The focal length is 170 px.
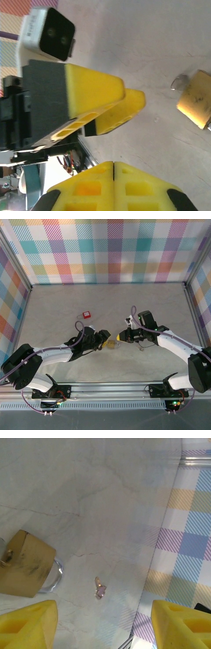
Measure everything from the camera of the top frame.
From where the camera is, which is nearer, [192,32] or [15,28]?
[192,32]

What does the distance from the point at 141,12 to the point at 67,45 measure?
0.14 m

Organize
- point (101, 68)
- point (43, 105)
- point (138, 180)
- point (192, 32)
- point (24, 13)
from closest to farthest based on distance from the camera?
point (138, 180), point (43, 105), point (192, 32), point (101, 68), point (24, 13)

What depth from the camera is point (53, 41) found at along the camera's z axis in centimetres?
16.7

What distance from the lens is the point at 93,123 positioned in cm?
18.3

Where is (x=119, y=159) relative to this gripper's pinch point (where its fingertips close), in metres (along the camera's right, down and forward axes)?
(0.021, 0.062, 0.218)

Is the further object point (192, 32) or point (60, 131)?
point (192, 32)

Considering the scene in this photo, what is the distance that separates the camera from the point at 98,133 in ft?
0.60

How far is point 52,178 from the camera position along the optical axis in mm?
690

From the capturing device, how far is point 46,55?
0.17 meters

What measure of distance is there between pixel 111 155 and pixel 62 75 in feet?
0.84

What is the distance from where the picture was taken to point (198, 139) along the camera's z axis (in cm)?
18.7

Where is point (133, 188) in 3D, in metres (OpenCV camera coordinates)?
(0.012, 0.035, 0.072)

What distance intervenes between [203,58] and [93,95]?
0.465ft

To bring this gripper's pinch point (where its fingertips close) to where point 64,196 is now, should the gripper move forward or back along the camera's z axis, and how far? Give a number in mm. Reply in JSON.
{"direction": "back", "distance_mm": 32}

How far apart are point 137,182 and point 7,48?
680mm

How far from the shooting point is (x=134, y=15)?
26.7cm

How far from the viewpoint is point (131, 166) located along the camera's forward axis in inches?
3.27

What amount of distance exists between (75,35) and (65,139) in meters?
0.36

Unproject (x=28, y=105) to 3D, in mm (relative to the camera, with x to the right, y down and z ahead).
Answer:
(-55, 0, 125)

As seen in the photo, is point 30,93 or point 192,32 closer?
point 30,93

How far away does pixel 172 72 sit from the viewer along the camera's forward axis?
0.21m

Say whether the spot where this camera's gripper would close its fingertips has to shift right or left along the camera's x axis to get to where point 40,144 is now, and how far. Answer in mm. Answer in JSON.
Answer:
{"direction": "left", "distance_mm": 50}

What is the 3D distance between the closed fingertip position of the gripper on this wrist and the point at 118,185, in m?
0.03

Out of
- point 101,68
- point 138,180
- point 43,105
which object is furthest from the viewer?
point 101,68

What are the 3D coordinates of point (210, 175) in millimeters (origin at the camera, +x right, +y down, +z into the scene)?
(111, 74, 177)

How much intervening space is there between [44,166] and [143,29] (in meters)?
0.73
